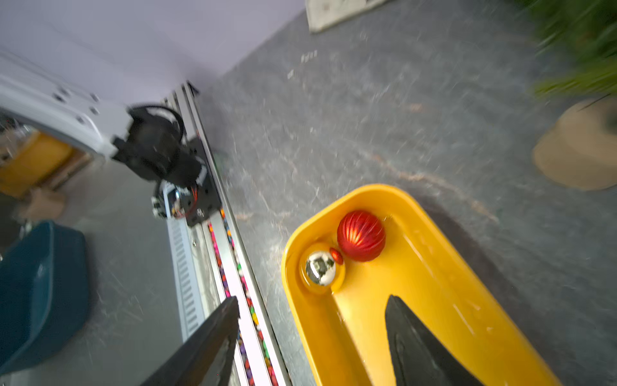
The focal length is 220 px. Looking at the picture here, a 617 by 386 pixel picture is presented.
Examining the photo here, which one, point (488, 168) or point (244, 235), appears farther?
point (244, 235)

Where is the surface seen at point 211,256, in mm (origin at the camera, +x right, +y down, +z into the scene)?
(-165, 107, 361)

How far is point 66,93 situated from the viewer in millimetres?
262

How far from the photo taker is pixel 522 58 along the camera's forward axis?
31.4 centimetres

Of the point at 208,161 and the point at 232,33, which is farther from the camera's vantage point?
the point at 232,33

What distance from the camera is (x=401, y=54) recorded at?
1.290 ft

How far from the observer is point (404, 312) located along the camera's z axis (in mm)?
78

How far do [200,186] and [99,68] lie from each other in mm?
379

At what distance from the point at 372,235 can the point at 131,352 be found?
414 millimetres

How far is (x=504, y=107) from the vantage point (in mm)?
297

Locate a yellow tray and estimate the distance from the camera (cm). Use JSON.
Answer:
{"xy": [434, 284], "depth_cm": 24.7}

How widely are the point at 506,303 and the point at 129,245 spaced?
599 mm

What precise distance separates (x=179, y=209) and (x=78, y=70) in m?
0.404

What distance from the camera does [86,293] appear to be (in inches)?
15.89

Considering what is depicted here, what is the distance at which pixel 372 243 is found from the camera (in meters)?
0.241

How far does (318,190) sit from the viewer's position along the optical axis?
34.3 cm

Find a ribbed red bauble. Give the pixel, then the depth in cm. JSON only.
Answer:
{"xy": [361, 236], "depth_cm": 24.3}

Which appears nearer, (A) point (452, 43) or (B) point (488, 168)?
(B) point (488, 168)

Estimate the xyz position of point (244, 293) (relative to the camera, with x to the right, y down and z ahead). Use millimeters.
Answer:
(-97, 146, 320)

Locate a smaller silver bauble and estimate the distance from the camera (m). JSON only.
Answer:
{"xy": [320, 268], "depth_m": 0.249}

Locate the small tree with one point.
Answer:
(584, 44)
